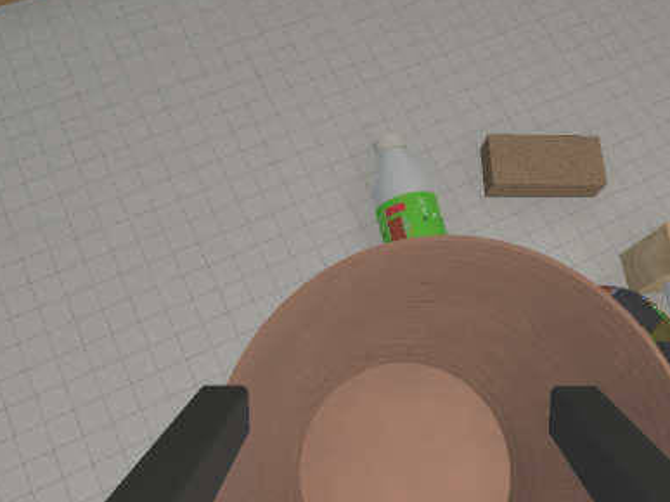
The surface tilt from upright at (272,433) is 12 deg.
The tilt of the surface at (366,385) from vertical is 90 deg.
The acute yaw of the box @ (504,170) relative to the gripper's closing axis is 2 deg.
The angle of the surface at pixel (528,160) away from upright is 90 deg.
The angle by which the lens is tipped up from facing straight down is 20 deg.
